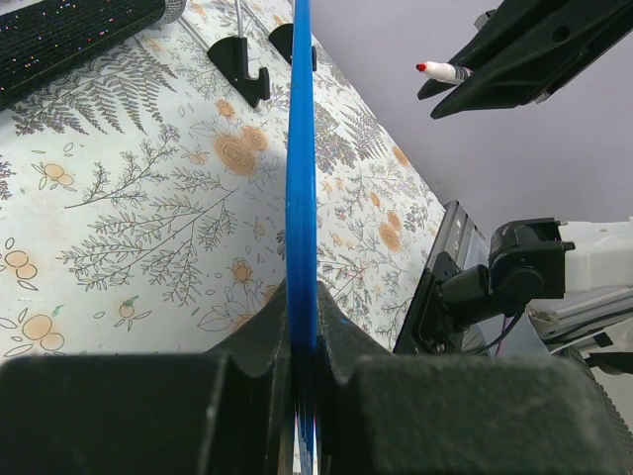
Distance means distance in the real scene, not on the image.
The segment joining the spot at [515, 237] and the spot at [489, 120] has a length of 30.6 cm.
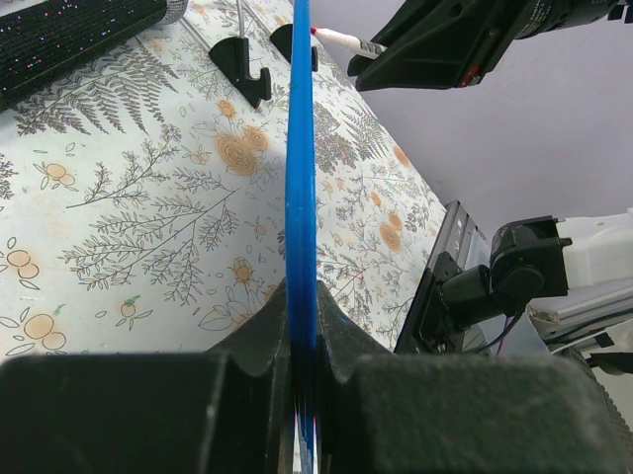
The segment joining the spot at [179, 298] and the spot at [311, 356] has a length of 17.1 cm.
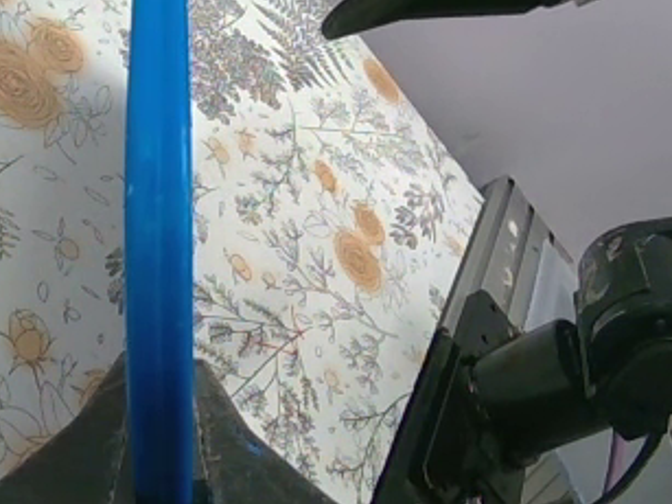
The segment joining the spot at [476, 9] and the spot at [627, 176] has a length of 47.2 cm.
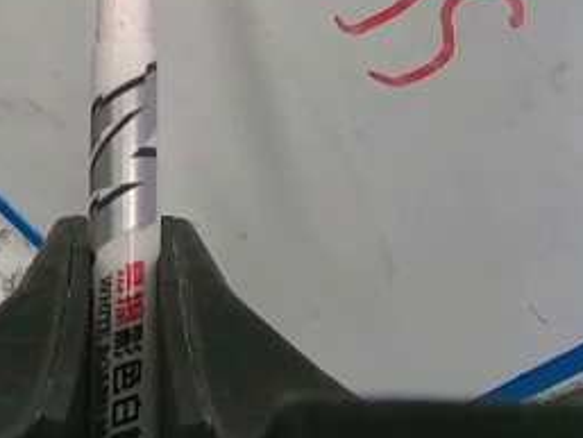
The segment joining the spot at [432, 346] and the spot at [534, 37] has a length of 9.1 cm.
